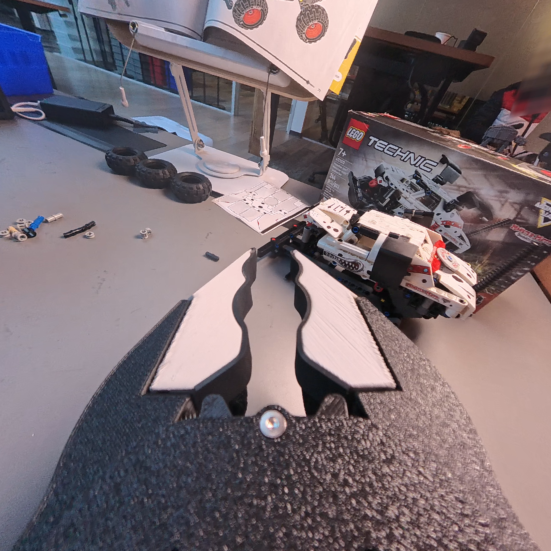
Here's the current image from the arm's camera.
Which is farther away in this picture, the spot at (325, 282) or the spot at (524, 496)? The spot at (524, 496)
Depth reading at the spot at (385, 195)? Approximately 29.8 cm
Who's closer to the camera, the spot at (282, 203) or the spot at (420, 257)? The spot at (420, 257)
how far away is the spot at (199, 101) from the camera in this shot Approximately 390.9 cm
